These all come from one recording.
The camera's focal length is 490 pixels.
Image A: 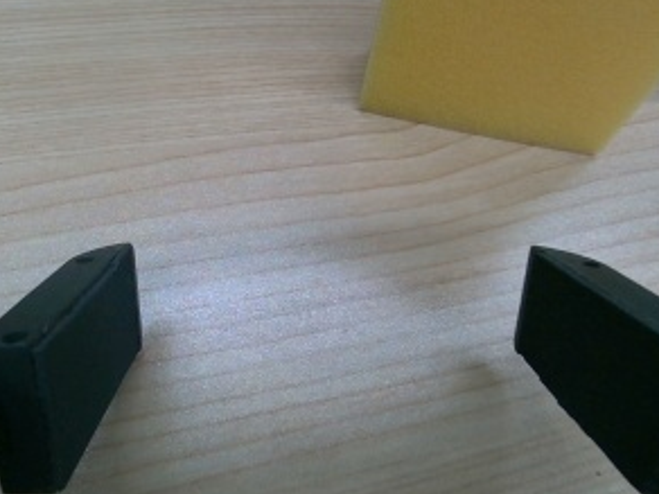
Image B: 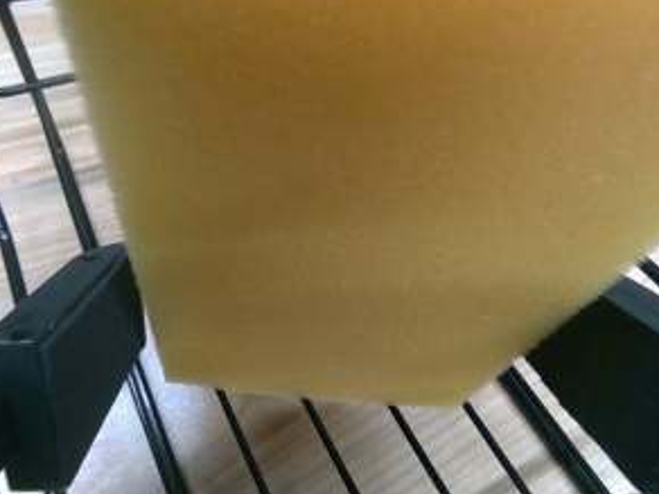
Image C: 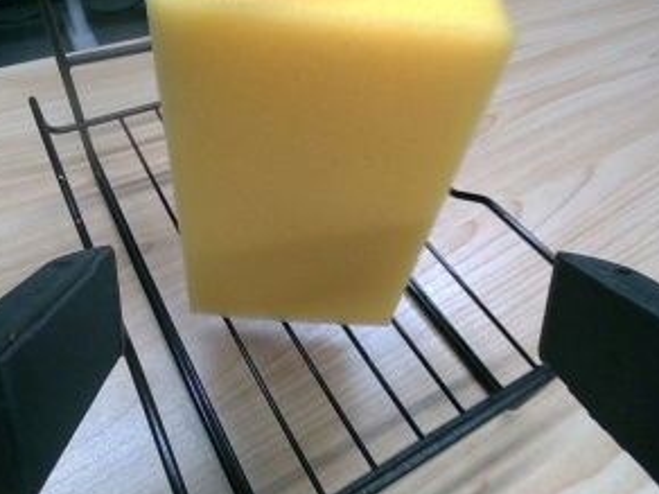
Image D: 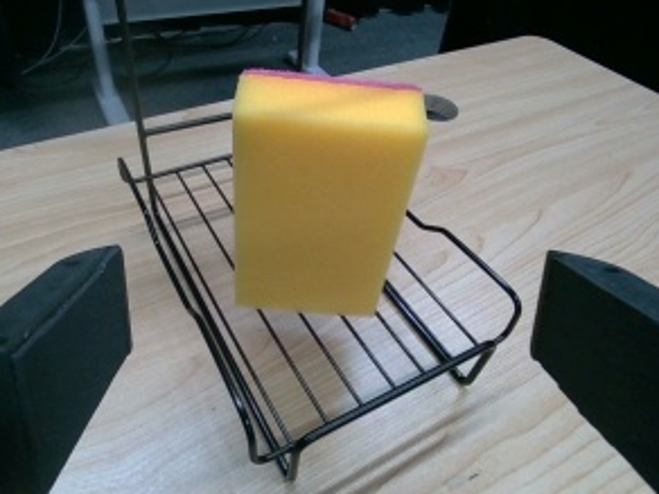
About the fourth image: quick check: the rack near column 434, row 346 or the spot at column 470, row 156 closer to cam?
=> The rack near column 434, row 346
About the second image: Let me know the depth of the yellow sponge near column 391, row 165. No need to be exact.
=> 0.04 m
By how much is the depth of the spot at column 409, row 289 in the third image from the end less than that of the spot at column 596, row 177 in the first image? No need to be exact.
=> 0.08 m
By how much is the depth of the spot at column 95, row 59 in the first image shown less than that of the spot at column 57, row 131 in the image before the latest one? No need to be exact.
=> 0.07 m
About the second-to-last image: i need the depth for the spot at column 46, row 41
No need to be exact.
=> 1.38 m
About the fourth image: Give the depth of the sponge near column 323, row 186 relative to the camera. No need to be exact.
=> 0.19 m
